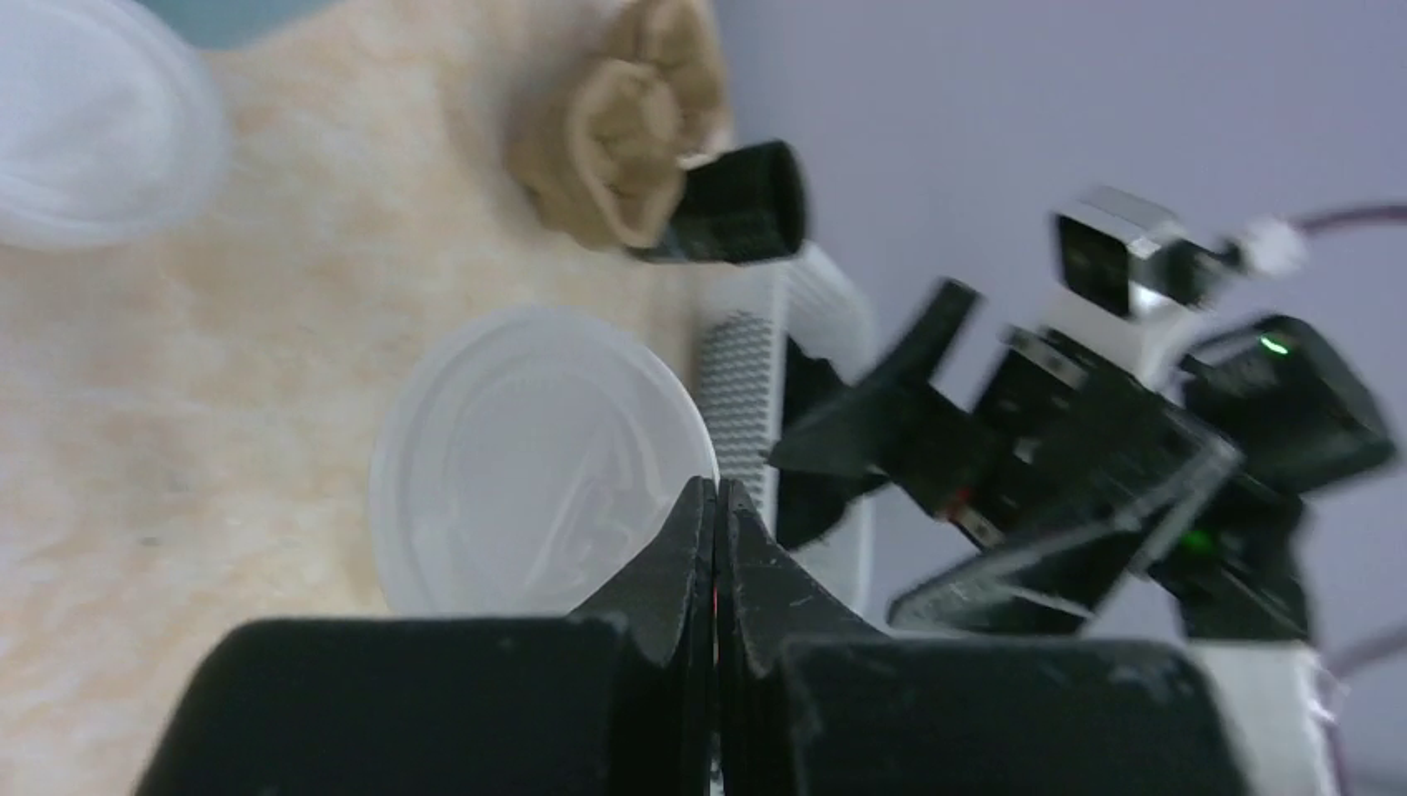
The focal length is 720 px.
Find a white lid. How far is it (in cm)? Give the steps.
Pixel: (545, 446)
Endpoints: (386, 597), (643, 347)
Size in pixels = √((643 − 386)² + (597 − 347)²) = 359 px
True size ≈ 7.8 cm
Distance = focal length × true size ÷ size in pixels = 720 × 7.8 ÷ 359 = 15.6 cm
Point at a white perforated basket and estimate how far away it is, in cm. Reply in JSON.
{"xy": [813, 307], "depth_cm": 77.1}
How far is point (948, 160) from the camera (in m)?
0.744
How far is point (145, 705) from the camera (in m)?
0.294
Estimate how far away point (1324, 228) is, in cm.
62.3
